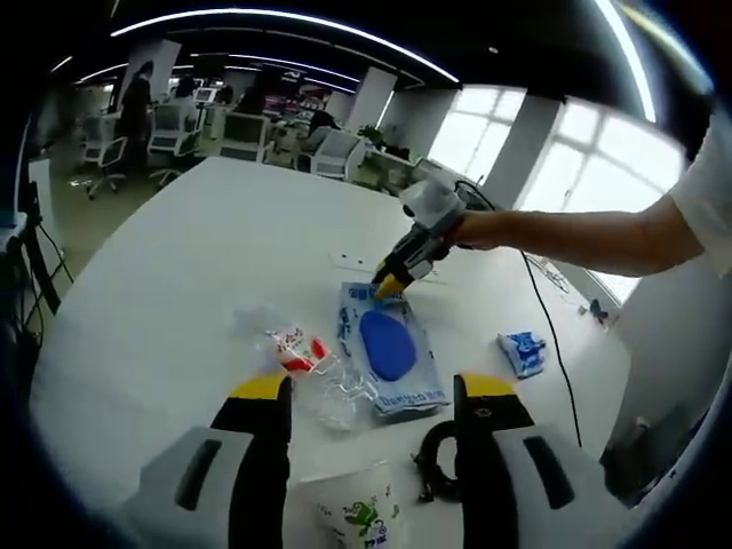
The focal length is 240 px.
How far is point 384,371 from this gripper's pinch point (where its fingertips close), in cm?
16.8

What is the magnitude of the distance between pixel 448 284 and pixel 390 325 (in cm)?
26.0

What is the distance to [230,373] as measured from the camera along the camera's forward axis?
7.95 inches

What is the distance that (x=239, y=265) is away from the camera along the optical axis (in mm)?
335

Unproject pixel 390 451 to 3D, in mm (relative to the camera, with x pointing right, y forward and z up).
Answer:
(19, 198, -185)

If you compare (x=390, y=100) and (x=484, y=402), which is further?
(x=390, y=100)

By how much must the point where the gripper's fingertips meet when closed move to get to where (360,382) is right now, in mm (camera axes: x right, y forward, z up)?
(-8, 84, -53)

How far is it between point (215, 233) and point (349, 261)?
265mm

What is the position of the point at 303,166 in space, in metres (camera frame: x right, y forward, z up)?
(-0.706, 2.232, 1.078)

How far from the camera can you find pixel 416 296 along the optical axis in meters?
0.453

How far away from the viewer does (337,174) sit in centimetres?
243.0

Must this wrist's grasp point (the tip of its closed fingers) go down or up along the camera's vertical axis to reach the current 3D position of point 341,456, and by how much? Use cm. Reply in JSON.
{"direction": "down", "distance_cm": 12.5}

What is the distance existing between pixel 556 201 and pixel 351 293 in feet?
8.954

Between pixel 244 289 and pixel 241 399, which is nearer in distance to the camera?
pixel 241 399

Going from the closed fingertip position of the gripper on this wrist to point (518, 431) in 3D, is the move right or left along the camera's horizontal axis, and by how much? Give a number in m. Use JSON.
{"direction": "right", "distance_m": 0.052}

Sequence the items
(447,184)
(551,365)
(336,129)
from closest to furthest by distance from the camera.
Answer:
(447,184)
(551,365)
(336,129)

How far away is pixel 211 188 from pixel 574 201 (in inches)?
113.51

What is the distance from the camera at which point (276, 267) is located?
367 millimetres

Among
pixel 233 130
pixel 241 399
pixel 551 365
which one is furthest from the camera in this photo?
pixel 233 130

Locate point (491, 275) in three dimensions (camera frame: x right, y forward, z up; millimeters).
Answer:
(388, 723, -11)

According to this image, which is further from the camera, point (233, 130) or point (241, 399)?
point (233, 130)

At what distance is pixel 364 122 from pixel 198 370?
19.768 feet

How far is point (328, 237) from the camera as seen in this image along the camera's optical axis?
51.4 cm

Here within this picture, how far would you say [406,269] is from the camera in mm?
345

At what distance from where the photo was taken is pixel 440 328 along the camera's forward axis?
398 mm

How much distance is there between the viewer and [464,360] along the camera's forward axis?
1.153 ft

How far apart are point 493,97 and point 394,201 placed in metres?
3.596
